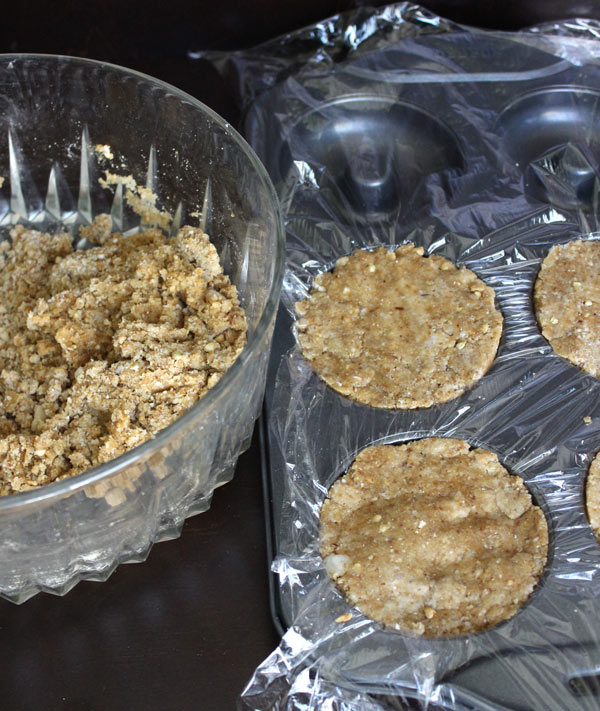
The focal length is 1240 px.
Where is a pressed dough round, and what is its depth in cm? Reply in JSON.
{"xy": [432, 538], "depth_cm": 48.6}
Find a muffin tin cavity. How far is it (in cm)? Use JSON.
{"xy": [374, 153], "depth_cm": 61.1}
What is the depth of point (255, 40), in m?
0.66
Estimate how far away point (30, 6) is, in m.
0.63
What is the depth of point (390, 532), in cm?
48.8
